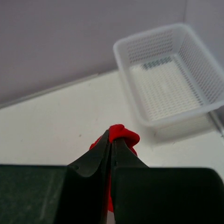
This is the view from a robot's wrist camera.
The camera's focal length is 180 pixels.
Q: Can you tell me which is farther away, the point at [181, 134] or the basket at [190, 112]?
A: The point at [181, 134], by depth.
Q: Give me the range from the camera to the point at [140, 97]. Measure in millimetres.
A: It's 615 millimetres away.
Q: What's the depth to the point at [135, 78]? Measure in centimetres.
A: The camera is 66.3 centimetres from the point at [135, 78].
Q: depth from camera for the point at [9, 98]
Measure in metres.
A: About 0.734 metres.
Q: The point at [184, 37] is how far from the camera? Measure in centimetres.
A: 61.6 centimetres, roughly.
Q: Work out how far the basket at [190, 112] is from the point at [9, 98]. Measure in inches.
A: About 26.3 inches, straight-line.
